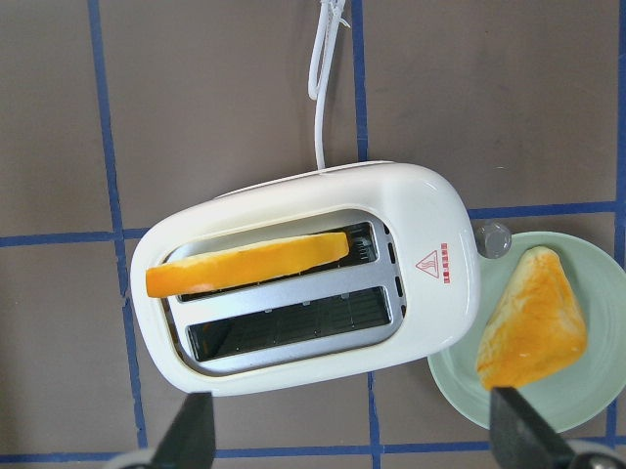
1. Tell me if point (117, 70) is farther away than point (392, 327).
yes
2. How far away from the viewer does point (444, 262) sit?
In this image, the depth of point (444, 262) is roughly 27.4 cm.
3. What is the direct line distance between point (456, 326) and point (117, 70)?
Straight-line distance, point (456, 326) to point (117, 70): 37.5 cm.
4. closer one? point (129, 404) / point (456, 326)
Of point (129, 404) and point (456, 326), the lower depth value goes to point (456, 326).
